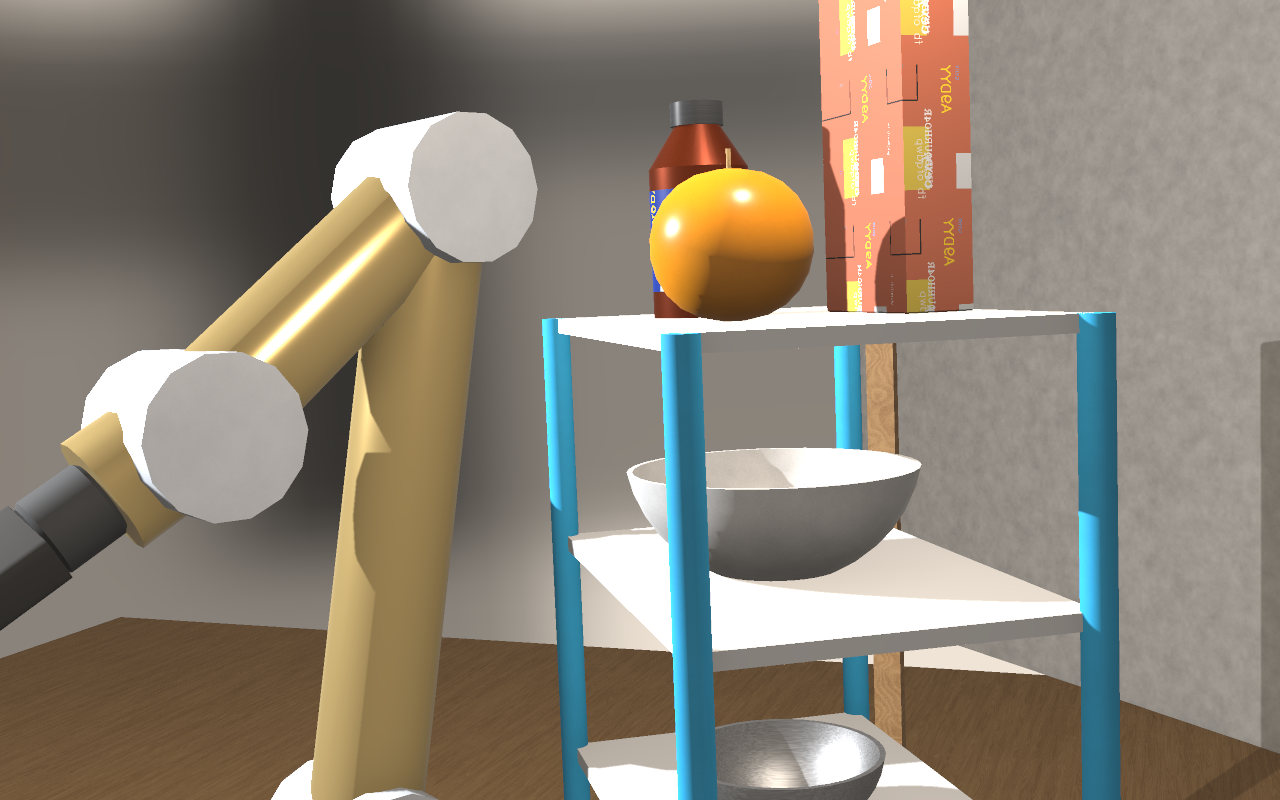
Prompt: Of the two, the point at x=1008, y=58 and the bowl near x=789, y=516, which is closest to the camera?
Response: The bowl near x=789, y=516.

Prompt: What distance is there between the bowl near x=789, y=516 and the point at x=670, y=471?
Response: Roughly 0.120 m.

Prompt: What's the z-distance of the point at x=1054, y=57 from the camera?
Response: Roughly 4.767 m.

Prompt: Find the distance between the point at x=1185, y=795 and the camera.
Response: Roughly 3.864 m.

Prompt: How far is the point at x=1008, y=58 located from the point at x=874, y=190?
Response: Roughly 4.543 m.

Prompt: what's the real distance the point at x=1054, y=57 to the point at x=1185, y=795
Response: Roughly 2.436 m.

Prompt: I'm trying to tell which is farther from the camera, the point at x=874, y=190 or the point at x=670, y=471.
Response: The point at x=874, y=190.

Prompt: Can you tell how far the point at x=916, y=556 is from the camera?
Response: Roughly 0.771 m.

